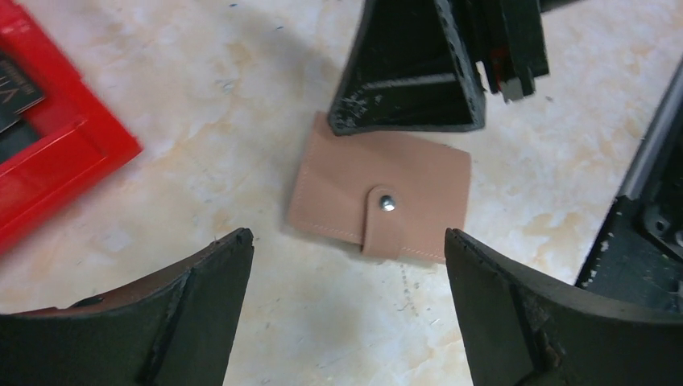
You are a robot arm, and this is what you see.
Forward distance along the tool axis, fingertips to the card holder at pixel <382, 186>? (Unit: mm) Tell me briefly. Estimated 55 mm.
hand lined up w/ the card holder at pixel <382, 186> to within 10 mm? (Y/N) N
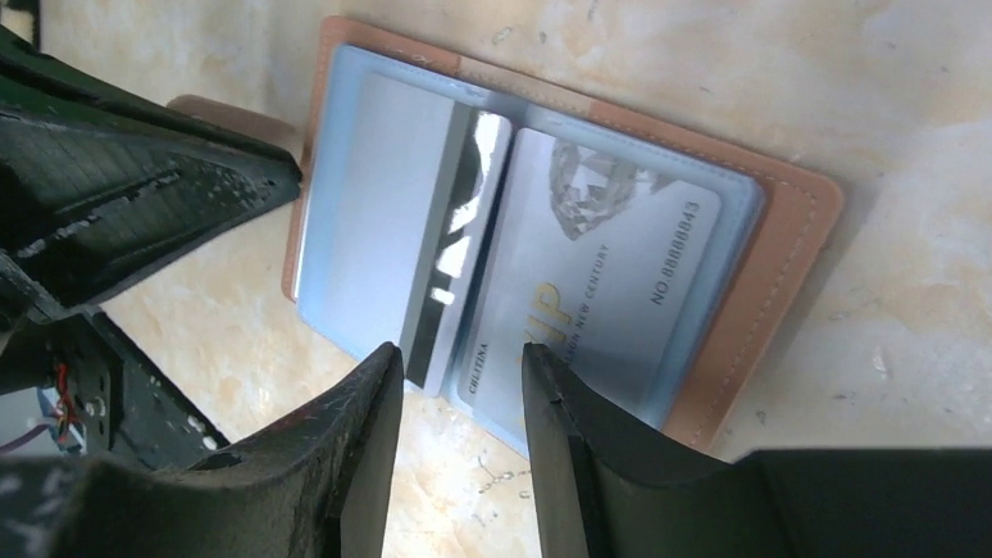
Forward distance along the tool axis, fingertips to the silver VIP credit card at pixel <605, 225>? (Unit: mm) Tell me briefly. Estimated 14 mm.
